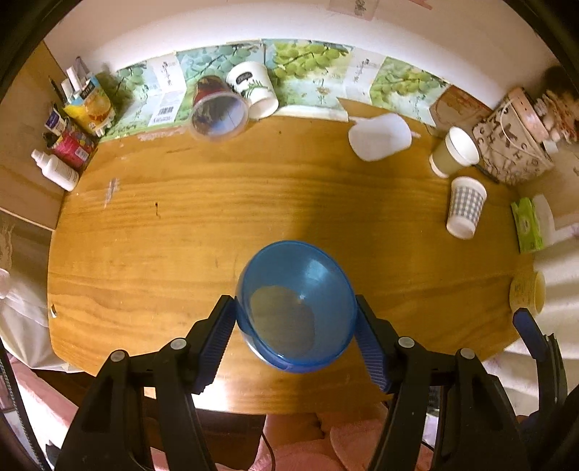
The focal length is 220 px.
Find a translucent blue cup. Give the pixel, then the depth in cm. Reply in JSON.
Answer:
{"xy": [297, 308], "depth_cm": 9.7}

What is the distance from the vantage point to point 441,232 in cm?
30.8

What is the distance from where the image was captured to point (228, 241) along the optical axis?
0.915 ft

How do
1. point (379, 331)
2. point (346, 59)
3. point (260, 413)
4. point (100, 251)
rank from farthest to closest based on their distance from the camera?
point (346, 59)
point (100, 251)
point (260, 413)
point (379, 331)

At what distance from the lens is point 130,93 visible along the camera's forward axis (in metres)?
0.298

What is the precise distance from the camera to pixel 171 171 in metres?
0.293

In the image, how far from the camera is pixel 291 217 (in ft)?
0.957

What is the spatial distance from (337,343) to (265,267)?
0.048 metres

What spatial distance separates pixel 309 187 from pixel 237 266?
0.144 meters

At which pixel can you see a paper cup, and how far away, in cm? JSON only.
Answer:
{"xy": [454, 152], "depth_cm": 26.3}

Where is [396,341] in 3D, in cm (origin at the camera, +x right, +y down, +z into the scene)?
(4.2, 3.9, 7.5)

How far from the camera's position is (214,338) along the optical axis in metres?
0.083

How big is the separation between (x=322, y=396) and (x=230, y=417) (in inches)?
37.39

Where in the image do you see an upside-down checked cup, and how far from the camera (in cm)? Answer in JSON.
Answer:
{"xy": [465, 207], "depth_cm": 26.5}

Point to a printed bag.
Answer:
(514, 145)

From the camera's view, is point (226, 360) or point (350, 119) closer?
point (226, 360)

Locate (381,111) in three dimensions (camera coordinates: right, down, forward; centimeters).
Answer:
(17.6, -25.2, 35.0)

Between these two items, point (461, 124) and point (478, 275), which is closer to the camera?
point (478, 275)

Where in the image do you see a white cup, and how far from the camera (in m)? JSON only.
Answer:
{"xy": [380, 136], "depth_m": 0.277}

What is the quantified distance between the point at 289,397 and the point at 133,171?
414mm

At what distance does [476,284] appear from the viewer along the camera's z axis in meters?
0.295

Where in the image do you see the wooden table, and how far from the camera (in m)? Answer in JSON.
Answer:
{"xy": [181, 225], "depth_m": 0.278}

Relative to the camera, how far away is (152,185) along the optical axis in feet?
0.940
